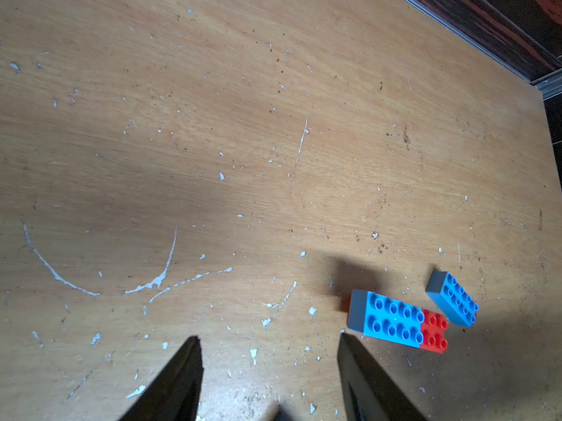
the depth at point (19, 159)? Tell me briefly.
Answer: I'd estimate 15.5 cm.
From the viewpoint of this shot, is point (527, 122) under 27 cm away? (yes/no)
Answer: no
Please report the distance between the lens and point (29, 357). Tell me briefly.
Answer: It's roughly 14.1 cm from the lens.
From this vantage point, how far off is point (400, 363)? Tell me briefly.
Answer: Depth: 27.6 cm.
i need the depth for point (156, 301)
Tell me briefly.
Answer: Its depth is about 17.8 cm.
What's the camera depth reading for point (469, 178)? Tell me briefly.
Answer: Its depth is about 41.0 cm.
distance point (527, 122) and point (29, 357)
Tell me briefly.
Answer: Looks like 86.0 cm.
